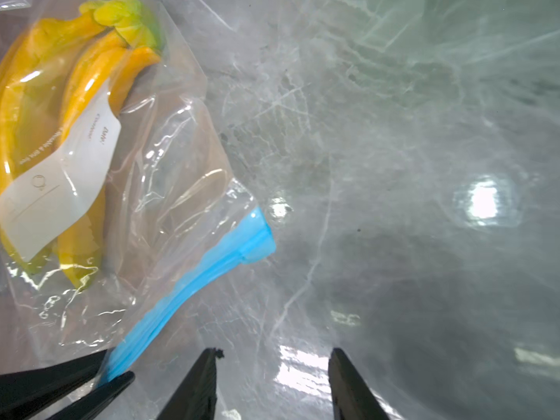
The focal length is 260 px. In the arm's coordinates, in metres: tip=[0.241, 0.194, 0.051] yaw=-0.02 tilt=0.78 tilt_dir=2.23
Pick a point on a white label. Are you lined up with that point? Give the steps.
White label: pixel (49, 197)
Spot straight below the gripper: (317, 332)
Offset right in the picture ~ -0.177 m
Offset up in the picture ~ 0.070 m
Picture right, in the arm's axes = (cos(yaw), sin(yaw)) = (cos(-0.02), sin(-0.02)) = (1.000, -0.020)
Picture up, in the arm's axes = (-sin(yaw), cos(yaw)) = (0.020, 1.000)
Move = offset right * picture right + offset up * picture up = -0.177 * (1.000, -0.020) + 0.070 * (0.020, 1.000) = (-0.176, 0.074) m
New position = tip + move = (0.241, 0.194) + (-0.176, 0.074) = (0.065, 0.268) m
Length of the move = sqrt((-0.176)**2 + 0.074**2) = 0.191 m
Lined up (within 0.02 m)? 0.191 >= 0.02, so no
